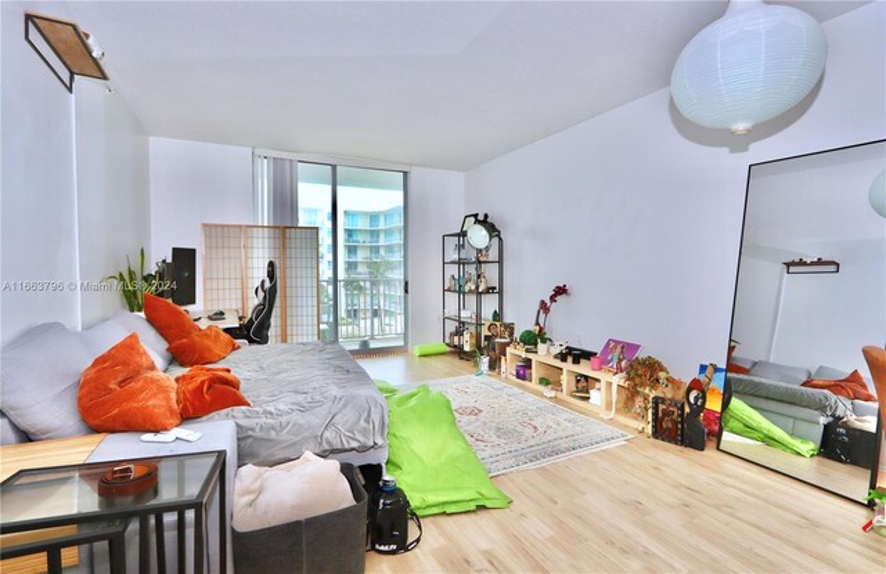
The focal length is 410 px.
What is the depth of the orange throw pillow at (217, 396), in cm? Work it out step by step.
Opposite edges: (177, 397), (240, 381)
Physical size ~ 29.3 cm
Size in pixels = sqrt((240 - 177)**2 + (397 - 381)**2) = 65 px
Distance = focal length * physical size / size in pixels = 410 * 29.3 / 65 = 184.8 cm
